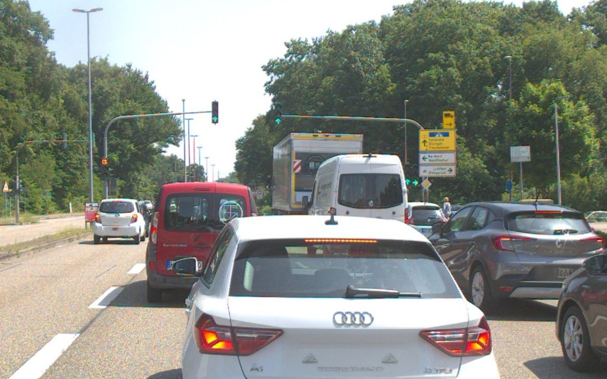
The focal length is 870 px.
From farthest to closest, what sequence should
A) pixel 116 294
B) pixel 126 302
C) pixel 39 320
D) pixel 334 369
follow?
pixel 116 294, pixel 126 302, pixel 39 320, pixel 334 369

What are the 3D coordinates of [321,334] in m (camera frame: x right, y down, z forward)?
(0.09, 0.68, 4.30)

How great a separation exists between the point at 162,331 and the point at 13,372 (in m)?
2.75

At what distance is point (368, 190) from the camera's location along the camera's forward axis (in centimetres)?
2126

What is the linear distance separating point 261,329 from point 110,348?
489cm

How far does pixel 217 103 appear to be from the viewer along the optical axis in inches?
1851

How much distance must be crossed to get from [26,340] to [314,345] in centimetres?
574

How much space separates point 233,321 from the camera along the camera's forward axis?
4.32m

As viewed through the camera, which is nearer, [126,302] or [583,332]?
[583,332]

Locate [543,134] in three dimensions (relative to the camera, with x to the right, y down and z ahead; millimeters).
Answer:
(12887, -2833, 47836)

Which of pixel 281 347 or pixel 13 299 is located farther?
pixel 13 299

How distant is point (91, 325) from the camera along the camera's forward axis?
1054 cm

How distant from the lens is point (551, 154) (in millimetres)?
48300

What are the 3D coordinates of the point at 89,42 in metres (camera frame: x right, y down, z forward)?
(-10.43, -6.86, 41.60)

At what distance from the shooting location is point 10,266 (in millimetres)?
19372

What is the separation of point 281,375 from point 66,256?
19938 mm

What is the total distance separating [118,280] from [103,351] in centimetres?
810

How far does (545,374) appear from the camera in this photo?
8015 millimetres

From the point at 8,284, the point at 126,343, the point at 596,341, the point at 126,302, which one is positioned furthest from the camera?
the point at 8,284

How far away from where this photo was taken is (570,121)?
1894 inches

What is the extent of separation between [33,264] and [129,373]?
43.7 feet

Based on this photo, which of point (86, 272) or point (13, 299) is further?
point (86, 272)

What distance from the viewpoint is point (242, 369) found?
4.27 meters
